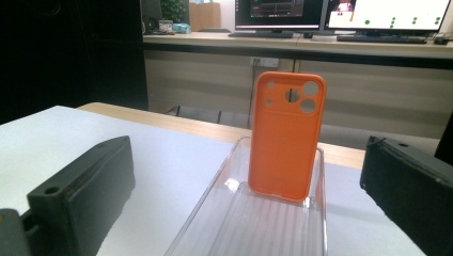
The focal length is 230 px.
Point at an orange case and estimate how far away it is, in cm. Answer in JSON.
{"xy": [289, 101], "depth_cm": 26.4}
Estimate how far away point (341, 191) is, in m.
0.31
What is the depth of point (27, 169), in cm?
35.4
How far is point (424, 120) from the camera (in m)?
1.26
